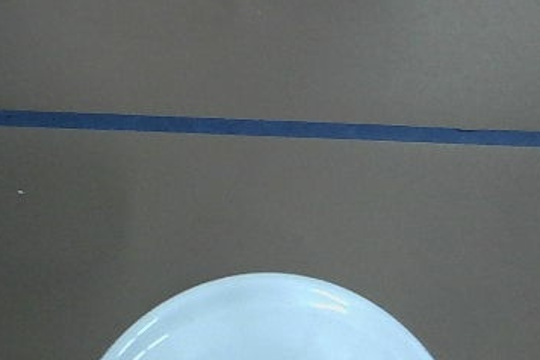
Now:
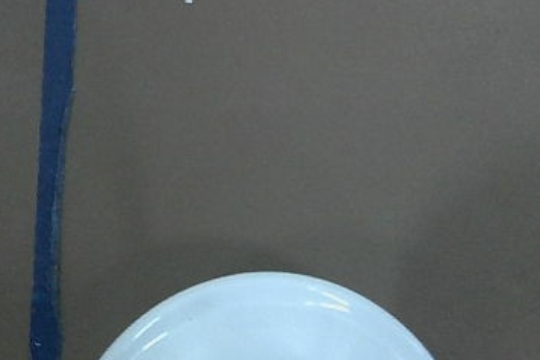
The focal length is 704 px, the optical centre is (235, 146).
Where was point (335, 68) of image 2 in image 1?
[101, 232]
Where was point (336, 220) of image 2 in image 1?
[93, 321]
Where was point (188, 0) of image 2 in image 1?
[21, 191]
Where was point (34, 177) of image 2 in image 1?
out of view
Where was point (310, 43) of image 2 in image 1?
[89, 217]
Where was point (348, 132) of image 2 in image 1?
[105, 270]
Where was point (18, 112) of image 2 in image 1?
out of view
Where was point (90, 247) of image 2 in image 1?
out of view
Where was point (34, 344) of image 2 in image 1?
out of view
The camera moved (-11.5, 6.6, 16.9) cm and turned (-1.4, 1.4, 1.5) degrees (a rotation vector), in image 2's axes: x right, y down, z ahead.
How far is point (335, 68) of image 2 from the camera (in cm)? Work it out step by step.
Match in image 1: (101, 232)
Lens distortion: small
Corrected for the turn = (101, 232) rotated by (1.4, -1.4, -1.5) degrees = (86, 219)
Disparity in x = 86 − 335 = -249 px
Pixels from centre = 86 − 235 = -149 px
Depth = (focal length × move right − pixels from centre × move ahead) ÷ disparity = (704 × (-11.5) − (-149) × 16.9) ÷ (-249) = (-8096 − (-2518.1)) ÷ (-249) = -5577.9 ÷ (-249) = 22.4 cm
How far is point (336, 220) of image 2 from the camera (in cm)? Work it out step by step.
Match in image 1: (93, 321)
Lens distortion: small
Corrected for the turn = (93, 321) rotated by (1.4, -1.4, -1.5) degrees = (80, 308)
Disparity in x = 80 − 336 = -256 px
Pixels from centre = 80 − 235 = -155 px
Depth = (focal length × move right − pixels from centre × move ahead) ÷ disparity = (704 × (-11.5) − (-155) × 16.9) ÷ (-256) = (-8096 − (-2619.5)) ÷ (-256) = -5476.5 ÷ (-256) = 21.4 cm
